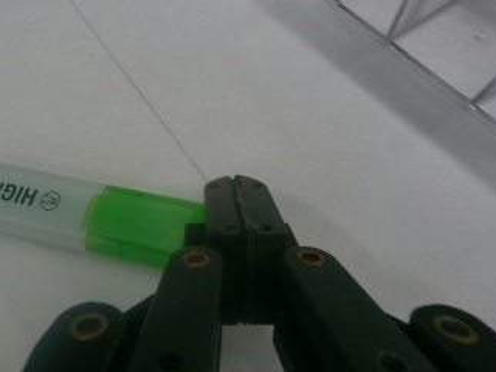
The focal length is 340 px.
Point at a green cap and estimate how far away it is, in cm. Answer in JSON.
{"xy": [135, 220], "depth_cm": 10.7}
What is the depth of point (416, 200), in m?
0.114
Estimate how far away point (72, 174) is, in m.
0.135
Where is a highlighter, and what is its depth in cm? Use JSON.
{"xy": [56, 210], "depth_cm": 11.6}
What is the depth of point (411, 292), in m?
0.103
